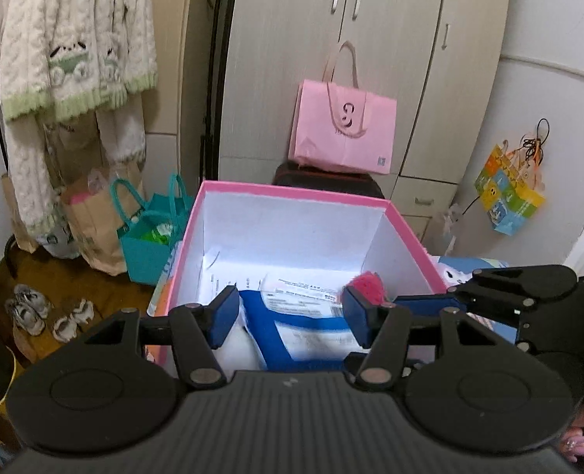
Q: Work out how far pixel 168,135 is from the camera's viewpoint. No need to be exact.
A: 99 centimetres.
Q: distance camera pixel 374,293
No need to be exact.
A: 27 centimetres.
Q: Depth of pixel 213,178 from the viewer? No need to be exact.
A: 104 centimetres.
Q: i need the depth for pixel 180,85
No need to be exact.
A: 88 centimetres.
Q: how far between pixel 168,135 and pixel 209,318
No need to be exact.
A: 107 centimetres.
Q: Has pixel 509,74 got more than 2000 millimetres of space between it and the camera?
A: No.
